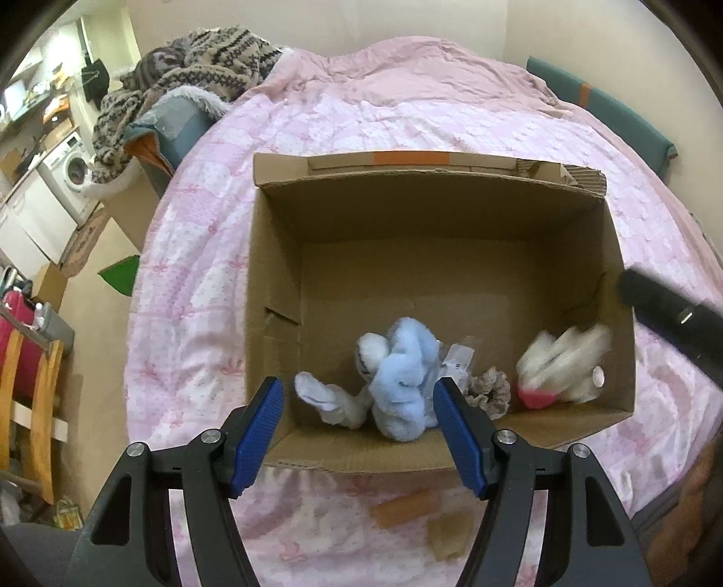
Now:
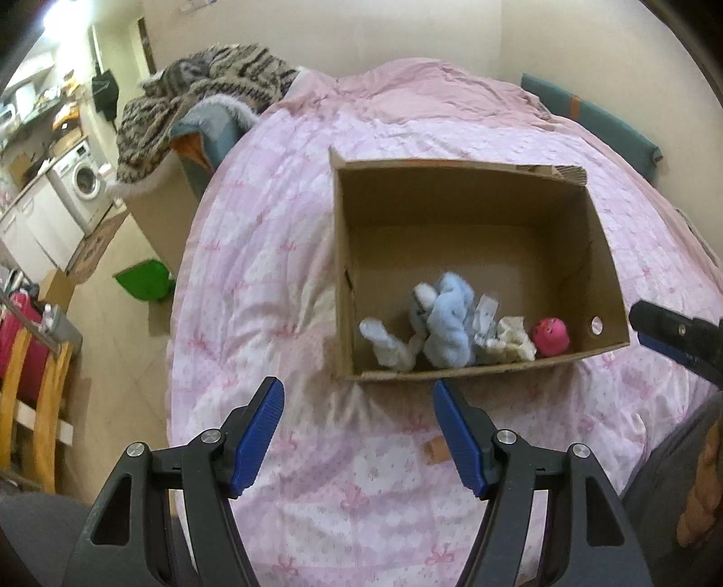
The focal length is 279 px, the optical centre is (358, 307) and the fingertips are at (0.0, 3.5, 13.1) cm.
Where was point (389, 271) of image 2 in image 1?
[344, 301]
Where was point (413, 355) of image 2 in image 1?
[363, 409]
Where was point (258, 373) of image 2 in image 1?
[199, 416]
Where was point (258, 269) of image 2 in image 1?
[205, 292]
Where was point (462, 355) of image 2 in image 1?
[412, 429]
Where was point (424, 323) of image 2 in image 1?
[368, 387]
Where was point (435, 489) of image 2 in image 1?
[378, 553]
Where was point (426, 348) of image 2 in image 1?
[374, 411]
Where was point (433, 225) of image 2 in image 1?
[402, 239]
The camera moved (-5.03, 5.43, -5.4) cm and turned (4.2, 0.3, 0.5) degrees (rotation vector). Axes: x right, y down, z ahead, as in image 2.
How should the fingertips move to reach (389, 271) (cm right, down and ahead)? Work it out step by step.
Match in image 1: (344, 301)
Lens distortion: small
With the camera's turn undone = (344, 301) rotated by (-4.2, -0.3, -0.5) degrees = (343, 322)
Disparity in y = 322 - 271 = 51 px
Pixels from centre = 322 - 307 = 15 px
Depth = (focal length × move down - pixels from centre × move ahead) / disparity = (279 × 5.43 - 15 × (-5.4)) / 51 = (1514.97 - (-81)) / 51 = 1595.97 / 51 = 31.3 cm
Right of the camera = (x - centre x) × depth / focal length = (389 - 358) × 31.3 / 279 = 3.5 cm
Down from the camera = (y - centre y) × depth / focal length = (271 - 307) × 31.3 / 279 = -4.0 cm
From the fingertips = (right, down, depth) - fingertips = (3.5, -4.0, 31.3) - (0.0, 3.5, 13.1) = (3.5, -7.5, 18.2) cm
Between the fingers? no
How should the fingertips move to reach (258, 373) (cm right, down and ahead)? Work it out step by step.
Match in image 1: (199, 416)
Lens distortion: too large to triangulate
Estimated depth ≈ 26.7 cm
Right of the camera ≈ -10.2 cm
Down from the camera ≈ 6.8 cm
From the fingertips = (right, down, depth) - fingertips = (-10.2, 6.8, 26.7) - (0.0, 3.5, 13.1) = (-10.2, 3.3, 13.6) cm
Between the fingers? no
